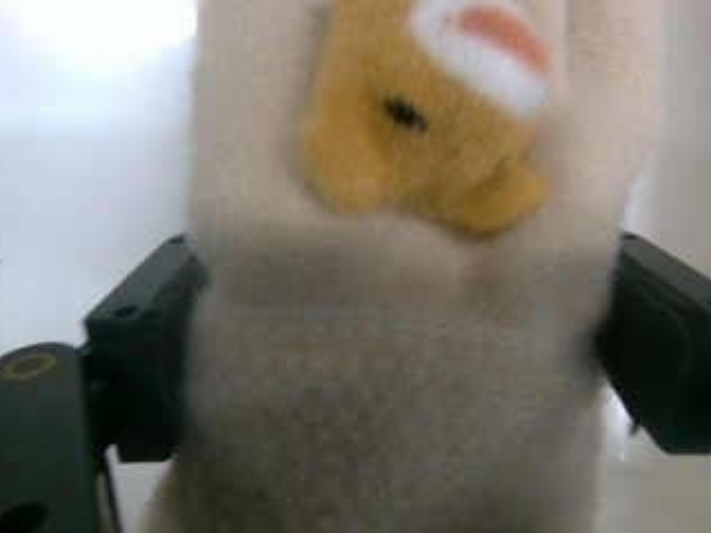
How far away from the viewer does the cream sock at (396,367) sit?
~7.1 cm

What's the distance from my viewpoint to the spot at (229,458)?
~7.5 cm

From where this photo was taken, how far away is the spot at (394,200)?
~7.3 cm

